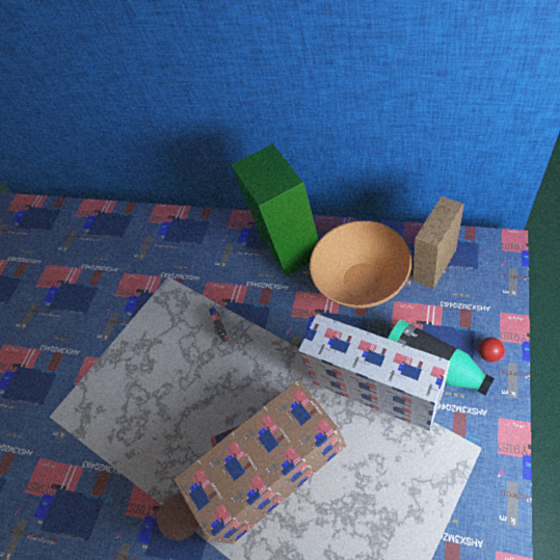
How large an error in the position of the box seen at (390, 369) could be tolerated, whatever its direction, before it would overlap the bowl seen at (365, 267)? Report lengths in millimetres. 63
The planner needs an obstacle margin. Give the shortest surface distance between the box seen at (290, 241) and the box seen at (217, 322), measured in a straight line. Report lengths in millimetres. 140
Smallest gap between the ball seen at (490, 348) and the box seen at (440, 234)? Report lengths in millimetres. 126
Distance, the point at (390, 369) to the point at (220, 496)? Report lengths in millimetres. 271
